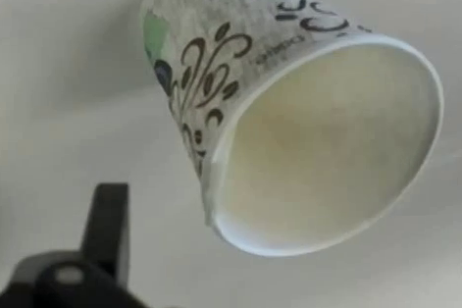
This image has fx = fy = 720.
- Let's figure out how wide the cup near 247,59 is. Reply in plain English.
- For the cup near 247,59, the width is 8.2 cm.
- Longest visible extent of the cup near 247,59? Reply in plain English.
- The longest side of the cup near 247,59 is approximately 11.6 cm.
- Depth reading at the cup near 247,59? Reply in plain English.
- In camera coordinates, the cup near 247,59 has a depth of 22.7 cm.
